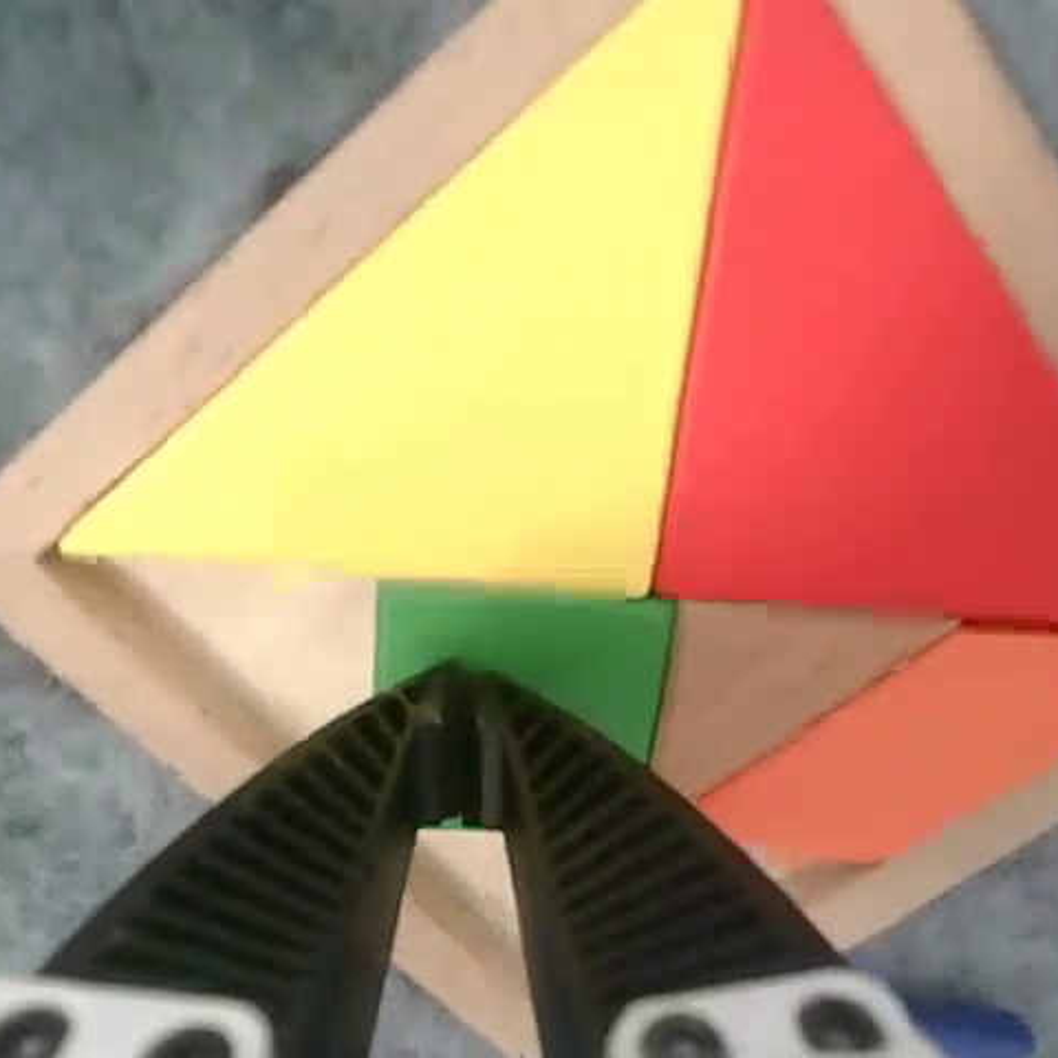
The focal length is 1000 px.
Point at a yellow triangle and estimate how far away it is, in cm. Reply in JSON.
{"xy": [463, 417], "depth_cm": 11.0}
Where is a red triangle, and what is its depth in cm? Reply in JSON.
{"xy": [884, 450], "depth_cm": 11.1}
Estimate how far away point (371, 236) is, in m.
0.104
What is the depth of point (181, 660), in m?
0.127
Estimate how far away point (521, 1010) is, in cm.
14.4
